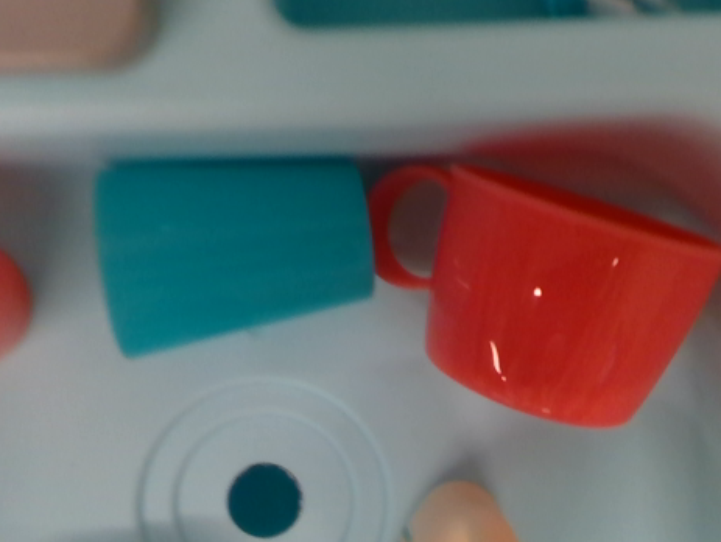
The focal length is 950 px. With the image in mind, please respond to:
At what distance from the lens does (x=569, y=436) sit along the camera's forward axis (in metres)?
0.229

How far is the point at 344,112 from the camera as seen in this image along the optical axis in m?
0.165

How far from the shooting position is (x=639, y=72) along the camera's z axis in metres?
0.164

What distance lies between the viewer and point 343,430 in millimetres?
228

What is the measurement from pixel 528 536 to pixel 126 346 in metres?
0.108

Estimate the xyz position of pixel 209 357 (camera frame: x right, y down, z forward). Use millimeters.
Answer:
(-36, 20, 225)

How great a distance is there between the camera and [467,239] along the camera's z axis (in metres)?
0.186

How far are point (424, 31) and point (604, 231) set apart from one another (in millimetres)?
47

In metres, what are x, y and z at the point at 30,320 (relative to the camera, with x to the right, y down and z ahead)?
(-0.076, 0.011, 0.222)

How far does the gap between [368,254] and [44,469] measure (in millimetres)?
95

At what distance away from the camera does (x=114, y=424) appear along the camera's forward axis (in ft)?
0.739

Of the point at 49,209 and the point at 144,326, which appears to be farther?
the point at 49,209

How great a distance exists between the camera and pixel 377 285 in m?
0.225

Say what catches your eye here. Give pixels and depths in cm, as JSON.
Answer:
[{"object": "glossy red plastic mug", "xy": [572, 309], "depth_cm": 17.7}, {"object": "circular ringed drain fitting", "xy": [263, 500], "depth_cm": 22.9}, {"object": "pale blue plastic sink basin", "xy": [42, 410], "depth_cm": 22.4}, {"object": "teal ribbed plastic cup", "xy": [232, 270], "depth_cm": 19.1}]

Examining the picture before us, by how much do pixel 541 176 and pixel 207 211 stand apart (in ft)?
0.238

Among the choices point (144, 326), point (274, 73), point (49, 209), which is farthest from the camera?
point (49, 209)

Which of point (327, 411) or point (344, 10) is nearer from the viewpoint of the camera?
point (344, 10)

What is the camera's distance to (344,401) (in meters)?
0.228
